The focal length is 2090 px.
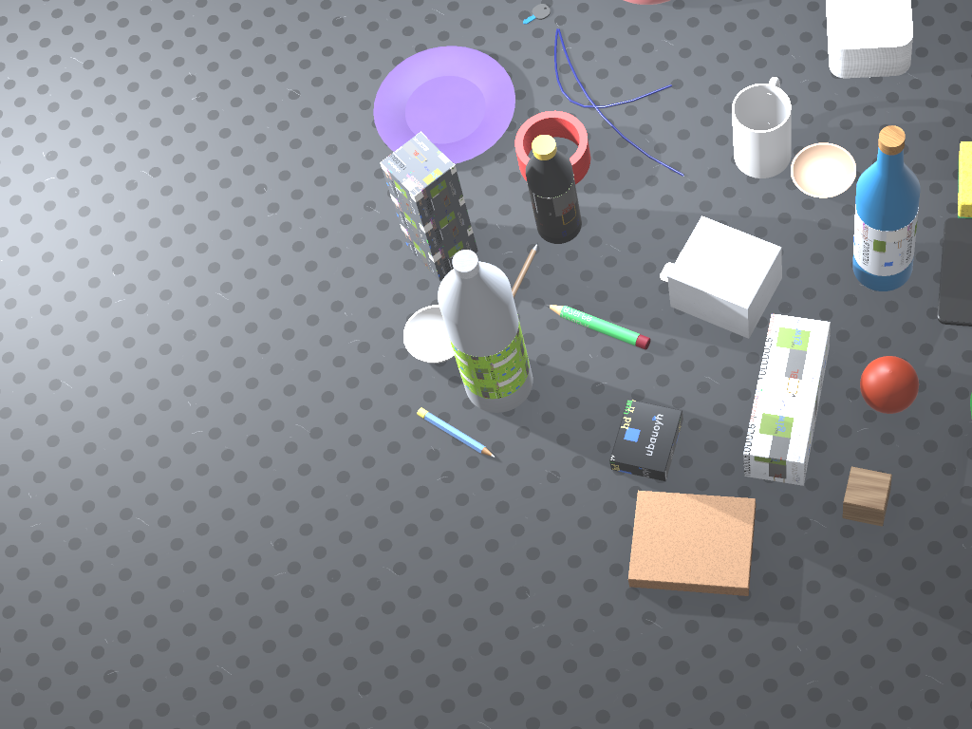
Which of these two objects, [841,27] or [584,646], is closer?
[584,646]

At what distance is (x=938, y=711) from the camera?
7.918ft

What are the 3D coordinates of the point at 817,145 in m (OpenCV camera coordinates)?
(0.438, -0.289, 2.762)

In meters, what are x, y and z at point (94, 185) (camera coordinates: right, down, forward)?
(-0.544, -0.249, 2.908)

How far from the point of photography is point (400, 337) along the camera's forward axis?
8.967ft

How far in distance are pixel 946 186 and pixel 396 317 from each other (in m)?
0.739

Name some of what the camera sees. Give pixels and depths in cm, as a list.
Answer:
- bottle (886, 216): 251.0 cm
- ball (889, 384): 253.6 cm

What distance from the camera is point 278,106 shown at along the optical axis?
2928 millimetres

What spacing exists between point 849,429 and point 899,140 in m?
0.381

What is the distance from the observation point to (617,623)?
8.247ft

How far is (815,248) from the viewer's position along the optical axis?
2.713m

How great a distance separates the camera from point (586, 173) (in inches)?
110.60

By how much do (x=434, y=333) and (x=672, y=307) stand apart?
311 mm

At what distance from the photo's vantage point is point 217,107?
115.80 inches

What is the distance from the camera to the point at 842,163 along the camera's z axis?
2757mm

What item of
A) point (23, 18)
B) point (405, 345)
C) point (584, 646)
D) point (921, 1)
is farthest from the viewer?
point (23, 18)

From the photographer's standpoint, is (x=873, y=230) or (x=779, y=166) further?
(x=779, y=166)

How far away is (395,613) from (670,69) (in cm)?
85.6
